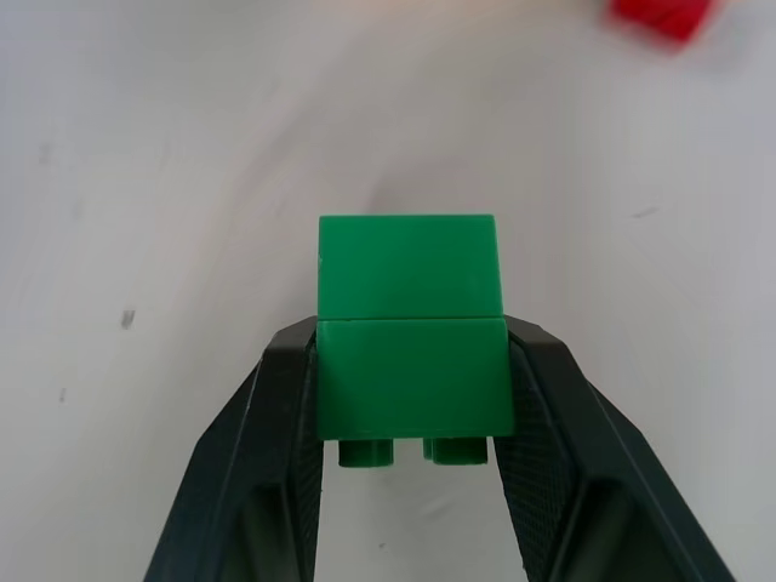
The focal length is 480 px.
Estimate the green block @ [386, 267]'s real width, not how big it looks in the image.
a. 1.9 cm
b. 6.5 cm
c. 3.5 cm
a
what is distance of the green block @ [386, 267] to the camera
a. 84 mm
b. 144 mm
a
